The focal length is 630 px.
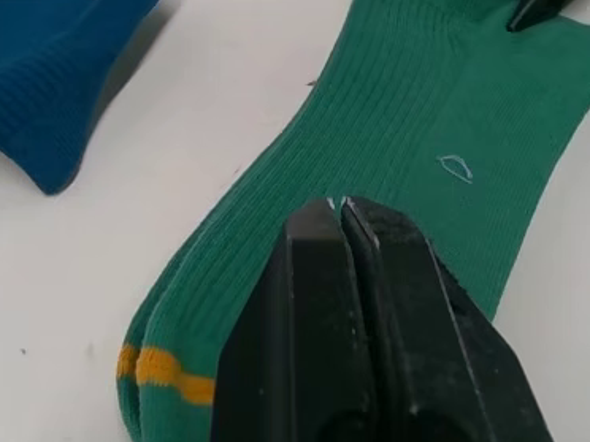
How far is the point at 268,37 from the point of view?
0.229 metres

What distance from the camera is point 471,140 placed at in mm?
183

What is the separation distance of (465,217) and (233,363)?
0.113 metres

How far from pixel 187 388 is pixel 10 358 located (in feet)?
0.181

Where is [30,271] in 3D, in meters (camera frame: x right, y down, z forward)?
(-0.074, 0.014, 0.175)

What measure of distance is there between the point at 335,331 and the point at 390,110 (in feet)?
0.434

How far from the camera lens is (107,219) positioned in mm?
184

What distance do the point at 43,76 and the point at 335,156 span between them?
0.314 ft

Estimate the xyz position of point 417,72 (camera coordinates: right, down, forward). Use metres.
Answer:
(0.038, -0.047, 0.194)

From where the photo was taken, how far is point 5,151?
0.182m

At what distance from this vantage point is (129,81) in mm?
218

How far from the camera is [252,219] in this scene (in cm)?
16.3

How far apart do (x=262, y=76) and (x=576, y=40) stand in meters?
0.110

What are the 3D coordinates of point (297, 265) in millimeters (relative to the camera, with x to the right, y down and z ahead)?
(0, 5, 71)

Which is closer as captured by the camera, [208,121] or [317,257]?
[317,257]

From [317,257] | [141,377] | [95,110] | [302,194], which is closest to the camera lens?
[317,257]

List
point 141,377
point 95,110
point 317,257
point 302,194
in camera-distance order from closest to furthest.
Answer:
point 317,257, point 141,377, point 302,194, point 95,110

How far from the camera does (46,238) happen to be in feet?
0.596

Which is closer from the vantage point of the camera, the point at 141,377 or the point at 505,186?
the point at 141,377

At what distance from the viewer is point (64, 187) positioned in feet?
0.625

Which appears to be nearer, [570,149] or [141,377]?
[141,377]

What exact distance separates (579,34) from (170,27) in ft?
0.489

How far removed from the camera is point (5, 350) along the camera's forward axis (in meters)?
0.163
